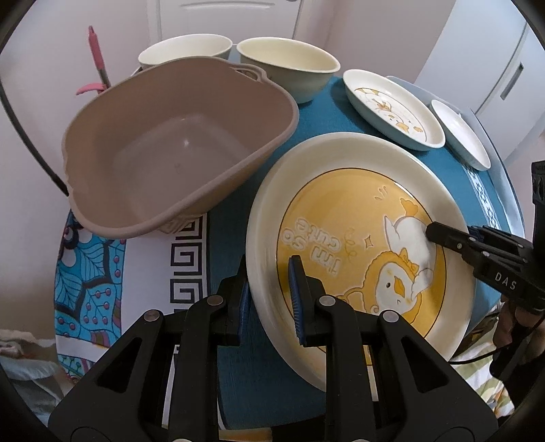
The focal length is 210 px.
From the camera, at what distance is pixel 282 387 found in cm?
9.7

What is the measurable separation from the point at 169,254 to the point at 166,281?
0.064 feet

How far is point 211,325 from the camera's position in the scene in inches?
2.57

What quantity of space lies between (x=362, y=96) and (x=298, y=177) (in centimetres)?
23.1

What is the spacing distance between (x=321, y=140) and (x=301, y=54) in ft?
0.549

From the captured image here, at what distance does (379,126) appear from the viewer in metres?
0.211

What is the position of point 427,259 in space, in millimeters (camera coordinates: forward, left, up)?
(139, -136, -41)

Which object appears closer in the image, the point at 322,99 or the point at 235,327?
the point at 235,327

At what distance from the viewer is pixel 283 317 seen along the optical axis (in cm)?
10.1

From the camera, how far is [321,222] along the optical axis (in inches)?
5.63

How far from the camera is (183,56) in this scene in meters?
0.203

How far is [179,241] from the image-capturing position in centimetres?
13.7

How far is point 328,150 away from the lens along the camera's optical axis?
150 mm

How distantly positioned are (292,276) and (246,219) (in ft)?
0.212

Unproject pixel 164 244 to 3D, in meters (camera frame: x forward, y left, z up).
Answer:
(0.134, 0.075, -0.023)

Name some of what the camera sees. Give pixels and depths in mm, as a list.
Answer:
- brown plastic basin (177, 143): 175 mm

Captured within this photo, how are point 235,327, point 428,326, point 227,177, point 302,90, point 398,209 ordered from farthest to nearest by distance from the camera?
point 302,90 > point 398,209 > point 428,326 > point 227,177 > point 235,327

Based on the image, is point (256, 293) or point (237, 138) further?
point (237, 138)
